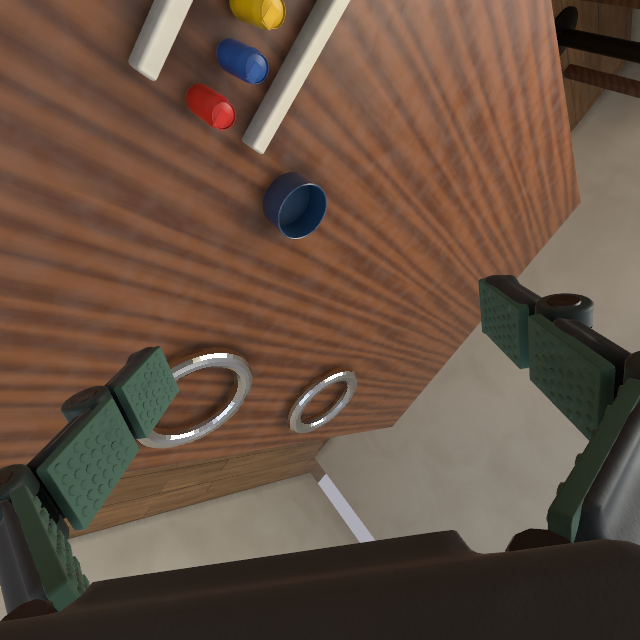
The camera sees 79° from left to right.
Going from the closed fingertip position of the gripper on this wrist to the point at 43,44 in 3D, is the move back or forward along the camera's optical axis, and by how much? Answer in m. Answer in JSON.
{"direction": "forward", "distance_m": 0.253}

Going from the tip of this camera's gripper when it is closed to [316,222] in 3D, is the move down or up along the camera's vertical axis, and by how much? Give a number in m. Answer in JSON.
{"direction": "up", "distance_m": 0.200}

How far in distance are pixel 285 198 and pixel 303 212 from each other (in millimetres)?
118

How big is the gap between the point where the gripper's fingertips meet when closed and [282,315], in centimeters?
80.0

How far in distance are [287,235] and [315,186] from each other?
0.341ft

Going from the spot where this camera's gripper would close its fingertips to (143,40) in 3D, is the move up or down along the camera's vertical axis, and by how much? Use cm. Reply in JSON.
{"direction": "up", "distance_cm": 33.5}

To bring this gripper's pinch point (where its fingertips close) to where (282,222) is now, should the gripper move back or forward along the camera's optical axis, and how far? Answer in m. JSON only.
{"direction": "forward", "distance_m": 0.602}

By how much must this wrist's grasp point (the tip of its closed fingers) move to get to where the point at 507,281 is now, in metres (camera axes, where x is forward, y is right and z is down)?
(-0.023, 0.072, -0.023)

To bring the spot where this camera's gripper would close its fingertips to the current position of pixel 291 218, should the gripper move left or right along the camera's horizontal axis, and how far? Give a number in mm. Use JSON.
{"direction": "left", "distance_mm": 57}

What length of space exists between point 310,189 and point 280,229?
117 mm

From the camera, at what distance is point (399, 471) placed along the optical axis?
334.8cm

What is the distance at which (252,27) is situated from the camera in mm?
535

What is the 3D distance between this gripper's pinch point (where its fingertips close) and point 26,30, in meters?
0.501

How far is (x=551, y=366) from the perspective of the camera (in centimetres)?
11.3

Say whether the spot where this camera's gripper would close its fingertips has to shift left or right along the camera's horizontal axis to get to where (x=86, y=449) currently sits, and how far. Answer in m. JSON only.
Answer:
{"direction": "left", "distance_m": 0.072}

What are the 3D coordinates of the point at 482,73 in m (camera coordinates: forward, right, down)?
(0.867, 0.363, -0.551)

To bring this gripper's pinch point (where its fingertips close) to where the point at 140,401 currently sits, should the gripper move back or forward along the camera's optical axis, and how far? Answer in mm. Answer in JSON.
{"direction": "back", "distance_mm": 19}

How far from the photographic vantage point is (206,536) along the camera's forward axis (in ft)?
9.090

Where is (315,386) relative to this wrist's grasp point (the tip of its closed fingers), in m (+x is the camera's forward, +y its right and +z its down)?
(1.060, -0.014, 0.203)

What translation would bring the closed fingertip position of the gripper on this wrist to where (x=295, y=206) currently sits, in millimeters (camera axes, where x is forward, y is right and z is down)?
(599, -48, -233)
